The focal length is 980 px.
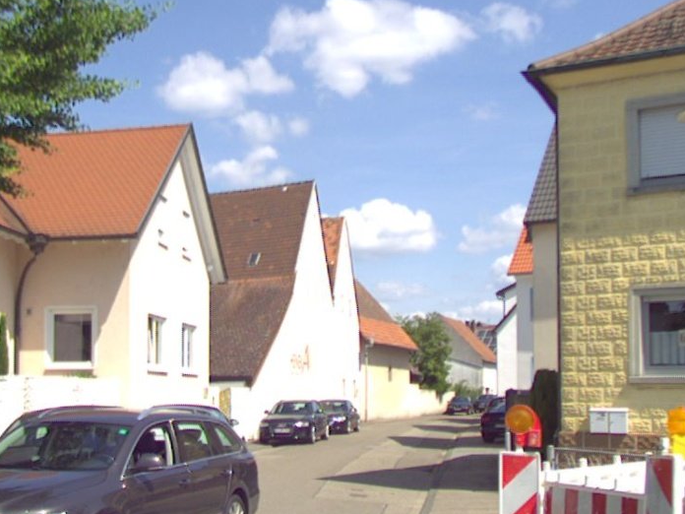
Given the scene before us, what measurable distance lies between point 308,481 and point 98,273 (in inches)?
273

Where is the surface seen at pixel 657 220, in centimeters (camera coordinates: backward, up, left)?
(-1600, 51, -473)

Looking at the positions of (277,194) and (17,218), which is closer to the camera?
(17,218)

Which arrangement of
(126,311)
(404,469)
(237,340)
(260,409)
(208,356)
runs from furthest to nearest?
(237,340) > (260,409) > (208,356) > (404,469) > (126,311)

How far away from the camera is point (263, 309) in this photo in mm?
38446

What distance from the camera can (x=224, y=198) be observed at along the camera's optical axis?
46.3 m

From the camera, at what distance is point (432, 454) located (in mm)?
31185

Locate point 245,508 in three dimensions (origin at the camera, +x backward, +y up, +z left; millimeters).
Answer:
(-10049, -2546, 1012)

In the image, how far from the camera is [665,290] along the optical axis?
15.8m

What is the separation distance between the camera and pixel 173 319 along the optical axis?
82.8 feet

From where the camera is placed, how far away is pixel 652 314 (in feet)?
52.6

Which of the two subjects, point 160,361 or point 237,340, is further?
point 237,340

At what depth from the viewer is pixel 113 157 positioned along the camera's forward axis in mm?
25121

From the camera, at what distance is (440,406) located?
77193 millimetres

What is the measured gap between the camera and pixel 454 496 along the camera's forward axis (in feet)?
55.0

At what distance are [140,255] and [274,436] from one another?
1026 cm

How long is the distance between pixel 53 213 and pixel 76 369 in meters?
3.71

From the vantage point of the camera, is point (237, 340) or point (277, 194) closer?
point (237, 340)

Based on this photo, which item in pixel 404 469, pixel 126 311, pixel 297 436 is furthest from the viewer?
pixel 297 436

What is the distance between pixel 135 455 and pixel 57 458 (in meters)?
1.06

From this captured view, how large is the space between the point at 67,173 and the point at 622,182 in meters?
14.0

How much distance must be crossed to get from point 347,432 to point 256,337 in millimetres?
6218

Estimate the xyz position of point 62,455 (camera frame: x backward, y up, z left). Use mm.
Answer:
(-9214, -1873, 2738)
